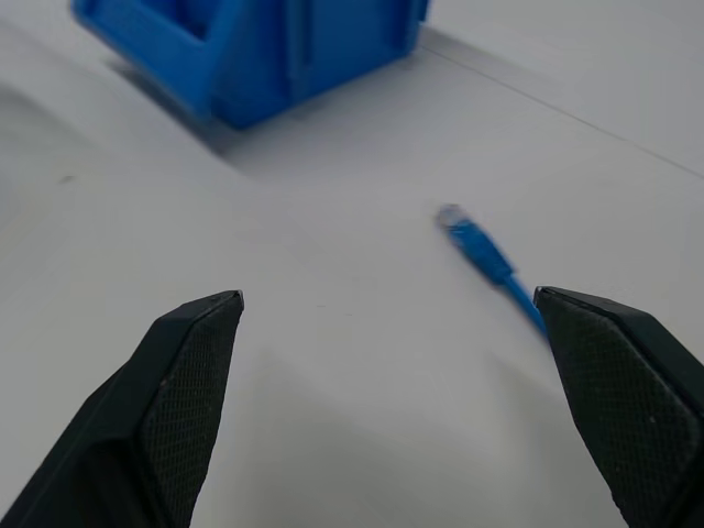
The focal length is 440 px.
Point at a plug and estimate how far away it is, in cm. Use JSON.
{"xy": [484, 251], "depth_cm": 16.5}
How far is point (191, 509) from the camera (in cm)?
7.1
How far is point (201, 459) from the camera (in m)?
0.076
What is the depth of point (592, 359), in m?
0.079
